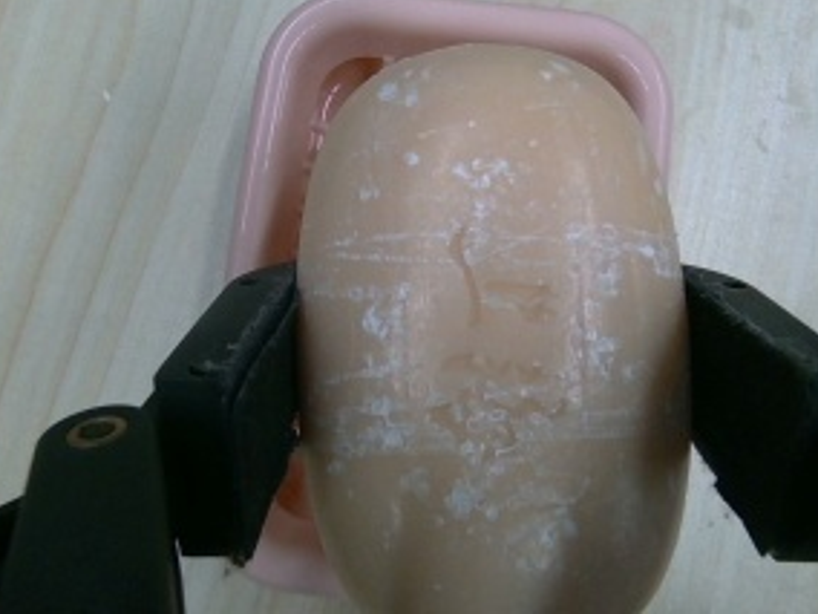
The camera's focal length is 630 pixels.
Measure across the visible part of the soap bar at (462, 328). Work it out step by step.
True size ~ 5.1 cm
Edges: (302, 331), (685, 325)
Apparent size = sqrt((685 - 302)**2 + (331 - 325)**2) = 383 px
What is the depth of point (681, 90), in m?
0.158
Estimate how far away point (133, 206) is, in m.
0.162
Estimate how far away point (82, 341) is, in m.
0.160
